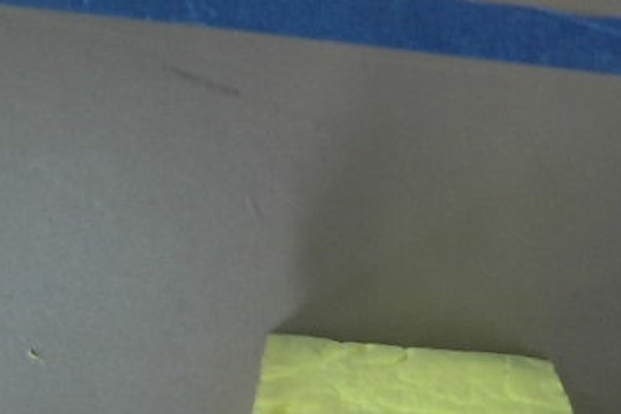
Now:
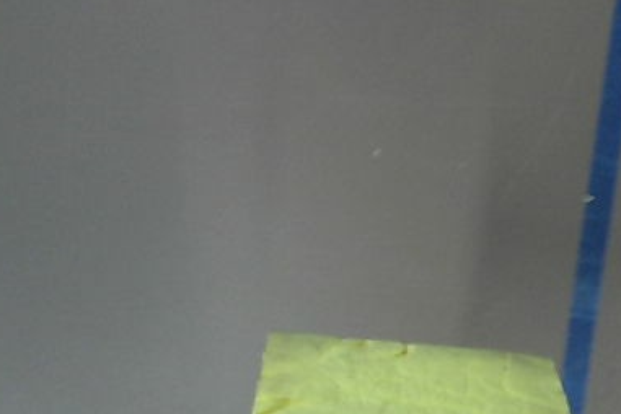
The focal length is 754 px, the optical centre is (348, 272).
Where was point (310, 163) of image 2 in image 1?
out of view
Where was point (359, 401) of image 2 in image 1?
moved
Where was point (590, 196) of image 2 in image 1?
out of view
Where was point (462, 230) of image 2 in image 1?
out of view
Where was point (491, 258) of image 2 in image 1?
out of view
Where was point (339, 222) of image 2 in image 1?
out of view
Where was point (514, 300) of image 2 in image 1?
out of view
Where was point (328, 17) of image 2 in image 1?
out of view
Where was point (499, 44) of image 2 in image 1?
out of view
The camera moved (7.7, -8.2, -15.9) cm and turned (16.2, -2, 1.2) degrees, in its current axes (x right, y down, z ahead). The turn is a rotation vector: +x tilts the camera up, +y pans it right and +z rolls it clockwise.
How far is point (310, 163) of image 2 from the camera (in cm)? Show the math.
In image 1: out of view, so can't triangulate
Depth ≈ 27.9 cm
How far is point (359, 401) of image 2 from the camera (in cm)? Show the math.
In image 1: it moved, so can't triangulate
Depth ≈ 13.9 cm
